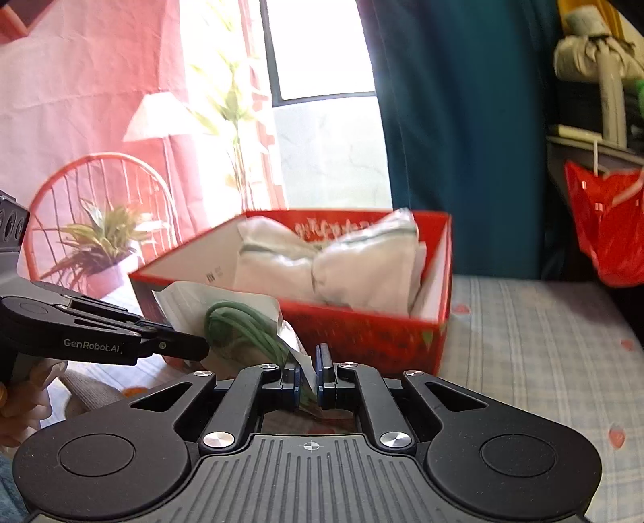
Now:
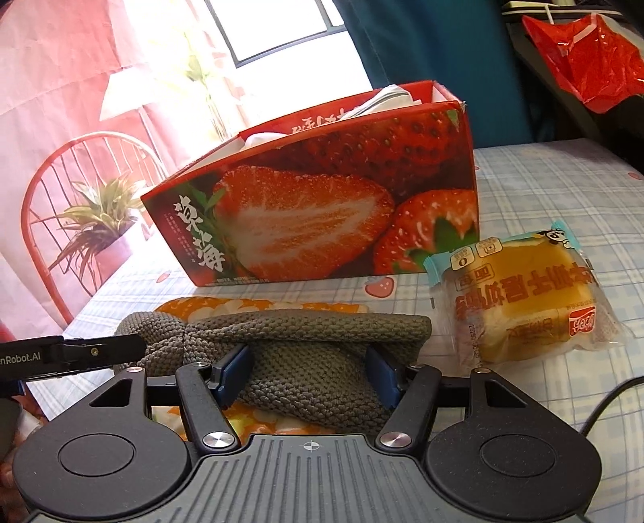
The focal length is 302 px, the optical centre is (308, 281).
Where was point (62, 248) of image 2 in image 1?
[57, 261]
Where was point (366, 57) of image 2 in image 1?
[393, 156]
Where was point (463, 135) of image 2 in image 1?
[431, 353]
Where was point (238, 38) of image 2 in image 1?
[288, 75]
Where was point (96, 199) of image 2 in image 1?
[100, 222]
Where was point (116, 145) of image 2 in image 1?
[132, 171]
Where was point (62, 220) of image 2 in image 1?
[62, 234]
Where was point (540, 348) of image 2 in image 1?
out of view
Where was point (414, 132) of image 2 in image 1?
[382, 339]
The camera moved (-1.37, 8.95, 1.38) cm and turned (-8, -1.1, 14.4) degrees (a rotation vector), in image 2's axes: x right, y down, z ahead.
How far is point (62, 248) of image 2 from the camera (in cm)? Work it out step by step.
Same point in image 1: (57, 261)
Lens distortion: too large to triangulate
Depth ≈ 45.0 cm
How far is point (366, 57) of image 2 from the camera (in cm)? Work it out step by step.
Same point in image 1: (393, 156)
Lens distortion: too large to triangulate
Depth ≈ 40.6 cm
